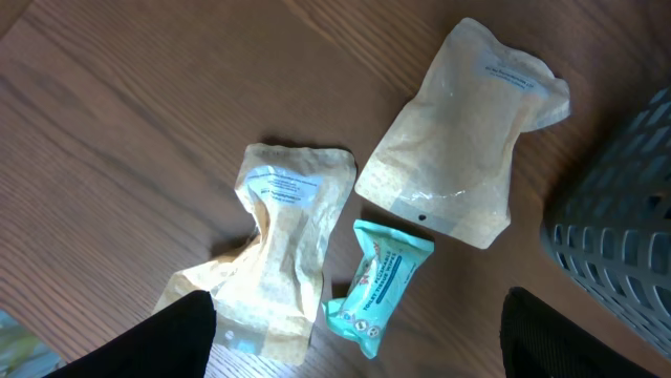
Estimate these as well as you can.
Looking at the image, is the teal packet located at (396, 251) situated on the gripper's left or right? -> Right
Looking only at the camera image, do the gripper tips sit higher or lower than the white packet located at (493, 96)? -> Lower
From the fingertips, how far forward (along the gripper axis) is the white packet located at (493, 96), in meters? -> 0.256 meters
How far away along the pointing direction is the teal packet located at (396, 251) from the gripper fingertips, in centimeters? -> 19.7 centimeters
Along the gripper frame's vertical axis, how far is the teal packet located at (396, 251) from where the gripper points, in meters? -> Down: 0.125 meters
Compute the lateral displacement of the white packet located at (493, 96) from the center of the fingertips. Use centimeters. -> Right: 14.7 centimeters
